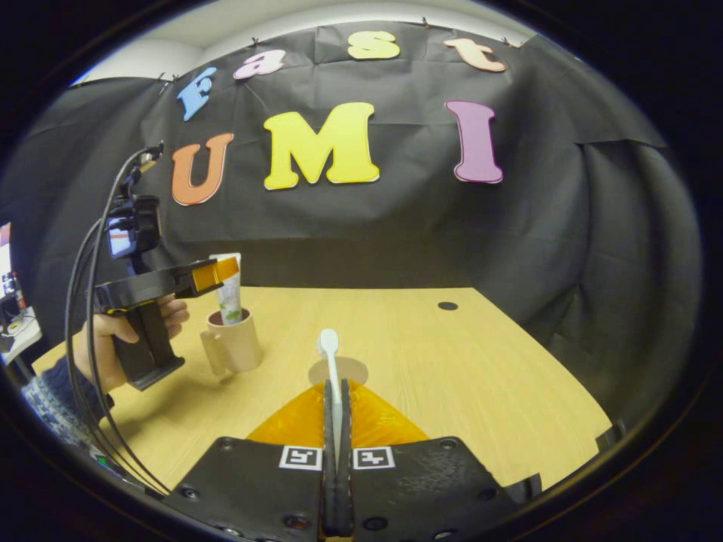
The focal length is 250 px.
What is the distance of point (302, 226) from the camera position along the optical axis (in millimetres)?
707

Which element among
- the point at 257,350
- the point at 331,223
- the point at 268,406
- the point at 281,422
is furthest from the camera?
the point at 331,223

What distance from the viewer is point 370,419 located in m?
0.092

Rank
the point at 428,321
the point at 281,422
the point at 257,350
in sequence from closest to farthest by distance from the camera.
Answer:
the point at 281,422 < the point at 257,350 < the point at 428,321

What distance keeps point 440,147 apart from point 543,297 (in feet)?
1.989

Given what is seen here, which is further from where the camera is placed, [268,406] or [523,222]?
[523,222]

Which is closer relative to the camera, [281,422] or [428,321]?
[281,422]

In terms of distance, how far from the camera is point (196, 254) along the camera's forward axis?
0.760m

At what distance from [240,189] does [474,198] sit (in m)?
0.733

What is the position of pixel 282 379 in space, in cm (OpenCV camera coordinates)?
(-11.5, 18.3, 31.2)

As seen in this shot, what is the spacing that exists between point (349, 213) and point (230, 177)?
0.454 m

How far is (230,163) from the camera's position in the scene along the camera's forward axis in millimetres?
680

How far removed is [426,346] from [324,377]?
0.192 m

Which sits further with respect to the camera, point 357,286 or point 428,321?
point 357,286

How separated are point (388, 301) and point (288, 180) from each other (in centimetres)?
51.2

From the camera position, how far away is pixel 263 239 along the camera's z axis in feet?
2.382

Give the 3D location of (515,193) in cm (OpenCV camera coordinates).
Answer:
(44.7, -25.3, 55.2)

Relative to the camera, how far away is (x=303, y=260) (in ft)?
2.422

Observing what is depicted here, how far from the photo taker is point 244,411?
23.3 cm

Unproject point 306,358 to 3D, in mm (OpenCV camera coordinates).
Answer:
(-89, 166, 369)

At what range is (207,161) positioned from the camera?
0.683 meters

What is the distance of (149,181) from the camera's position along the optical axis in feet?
2.222
